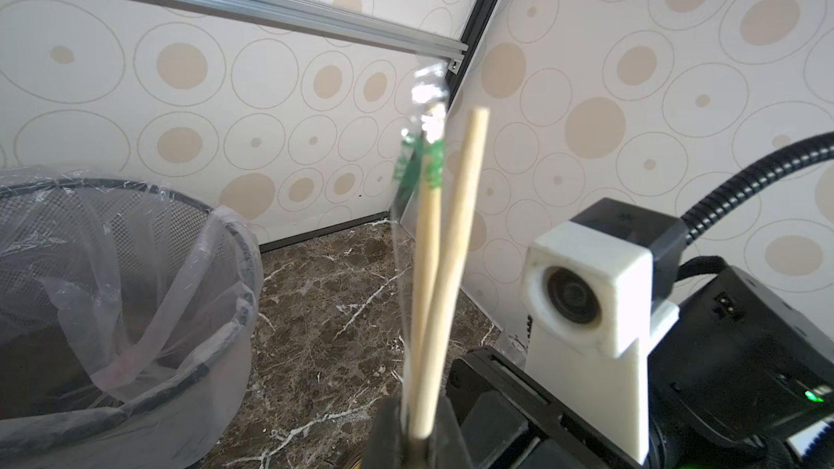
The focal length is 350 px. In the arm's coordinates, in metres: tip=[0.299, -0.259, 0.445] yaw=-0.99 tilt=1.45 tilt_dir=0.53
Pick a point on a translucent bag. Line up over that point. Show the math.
Translucent bag: at (92, 282)
Where the gripper would land: below the image
Gap right in the image ≈ -0.248 m
Gap up in the image ≈ 0.212 m
Image right, in the arm's axes = (cos(yaw), sin(yaw)) = (cos(-0.99), sin(-0.99)) = (0.549, -0.836)
Image up, in the arm's axes = (-sin(yaw), cos(yaw)) = (0.836, 0.549)
Move = gap right × image right + gap up × image up = -0.248 × (0.549, -0.836) + 0.212 × (0.836, 0.549) = (0.041, 0.324) m
Goal = tip + move = (0.299, -0.259) + (0.041, 0.324) = (0.340, 0.065) m
Distance to move = √(0.041² + 0.324²) = 0.327 m
Lined up to begin with (within 0.02 m)? 0.327 ≥ 0.02, so no
